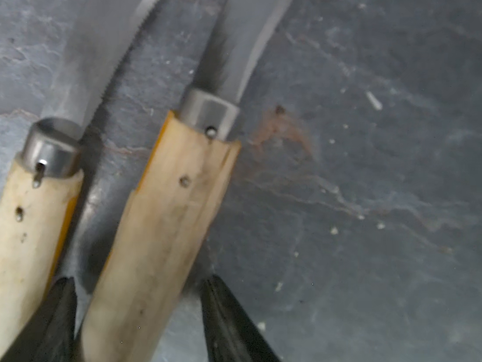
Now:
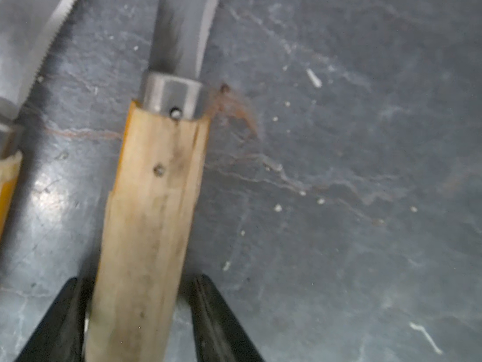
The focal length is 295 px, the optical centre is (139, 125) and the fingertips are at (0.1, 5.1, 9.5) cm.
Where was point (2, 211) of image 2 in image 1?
[66, 224]
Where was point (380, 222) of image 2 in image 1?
[447, 251]
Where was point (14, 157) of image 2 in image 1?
[78, 175]
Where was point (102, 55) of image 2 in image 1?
[158, 78]
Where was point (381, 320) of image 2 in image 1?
[449, 355]
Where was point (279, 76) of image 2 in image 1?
[337, 99]
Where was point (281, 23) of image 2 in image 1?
[339, 46]
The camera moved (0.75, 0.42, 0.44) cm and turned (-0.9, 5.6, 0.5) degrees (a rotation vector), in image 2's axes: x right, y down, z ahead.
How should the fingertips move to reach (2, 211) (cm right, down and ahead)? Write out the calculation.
Match in image 1: (66, 224)
Lens distortion: small
With the camera's turn undone = (66, 224) rotated by (0.9, -5.6, -0.5) degrees = (36, 222)
Shift in x = 36 − 2 = 34 px
Pixels from centre = 36 − 139 = -103 px
Depth = (focal length × move right − pixels from centre × move ahead) ÷ shift = (295 × 0.75 − (-103) × 0.44) ÷ 34 = (221.25 − (-45.32)) ÷ 34 = 266.57 ÷ 34 = 7.8 cm
Right of the camera ≈ -3.6 cm
Down from the camera ≈ 2.1 cm
From the fingertips = (right, down, depth) − fingertips = (-3.6, 2.1, 7.8) − (0.1, 5.1, 9.5) = (-3.7, -3.0, -1.7) cm
Would the fingertips close on that exact spot? no
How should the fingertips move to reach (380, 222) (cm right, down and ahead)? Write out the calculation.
Match in image 1: (447, 251)
Lens distortion: small
With the camera's turn undone = (447, 251) rotated by (0.9, -5.6, -0.5) degrees = (392, 232)
Shift in x = 392 − 380 = 12 px
Pixels from centre = 392 − 139 = 253 px
Depth = (focal length × move right − pixels from centre × move ahead) ÷ shift = (295 × 0.75 − 253 × 0.44) ÷ 12 = (221.25 − 111.32) ÷ 12 = 109.93 ÷ 12 = 9.2 cm
Right of the camera ≈ 7.5 cm
Down from the camera ≈ 2.8 cm
From the fingertips = (right, down, depth) − fingertips = (7.5, 2.8, 9.2) − (0.1, 5.1, 9.5) = (7.4, -2.3, -0.3) cm
Would the fingertips close on that exact spot? no
